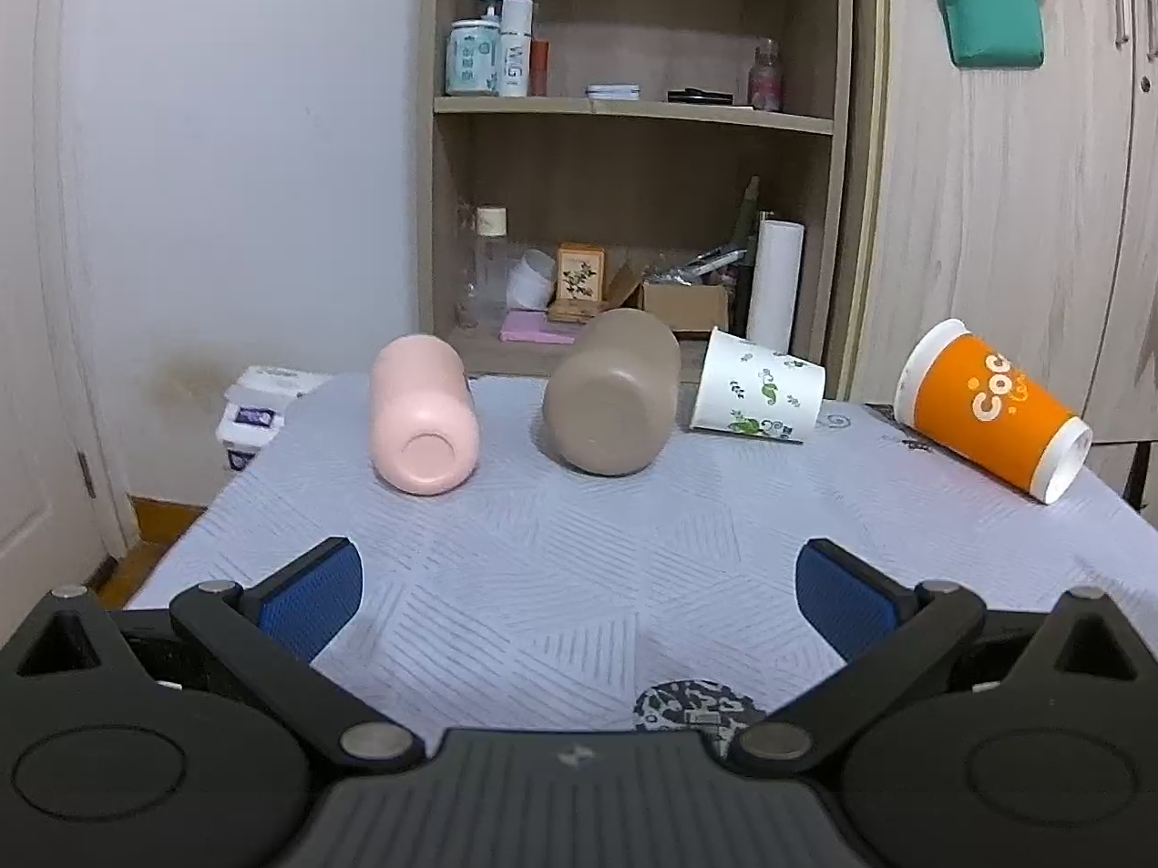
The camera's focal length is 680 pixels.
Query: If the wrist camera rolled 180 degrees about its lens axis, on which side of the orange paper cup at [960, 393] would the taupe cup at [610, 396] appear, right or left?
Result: right
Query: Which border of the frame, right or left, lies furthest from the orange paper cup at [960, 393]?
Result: left
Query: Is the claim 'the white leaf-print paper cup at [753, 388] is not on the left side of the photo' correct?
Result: yes
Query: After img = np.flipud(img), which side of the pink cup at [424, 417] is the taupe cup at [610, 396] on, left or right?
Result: right
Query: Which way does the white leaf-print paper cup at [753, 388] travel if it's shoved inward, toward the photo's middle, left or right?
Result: left
